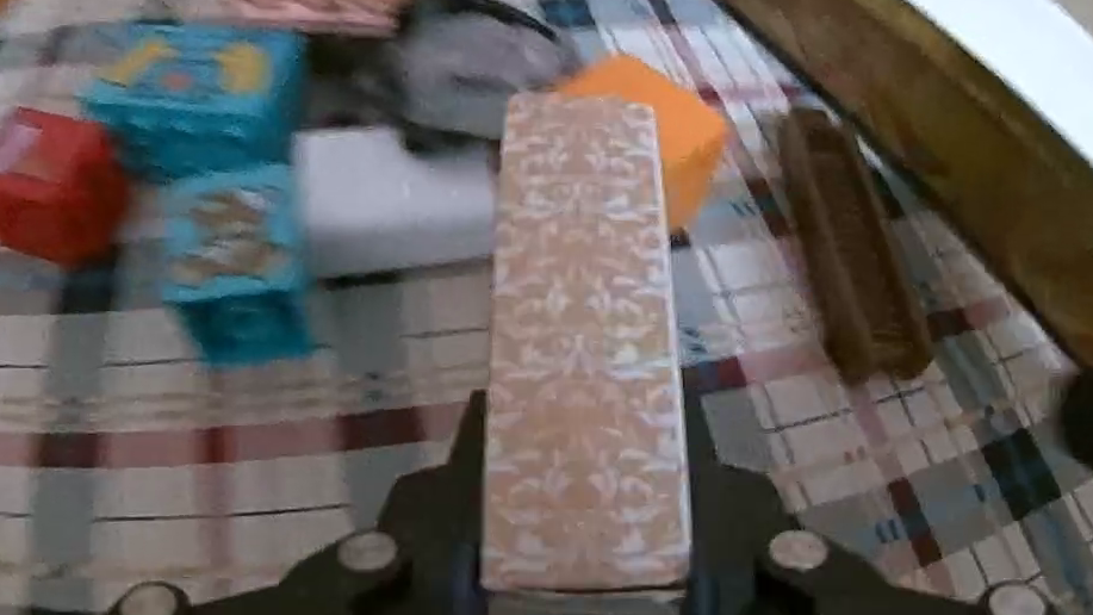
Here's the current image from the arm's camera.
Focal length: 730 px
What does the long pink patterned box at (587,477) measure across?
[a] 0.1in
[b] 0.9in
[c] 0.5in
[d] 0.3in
[b]
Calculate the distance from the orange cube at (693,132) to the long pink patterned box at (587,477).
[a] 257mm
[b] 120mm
[b]
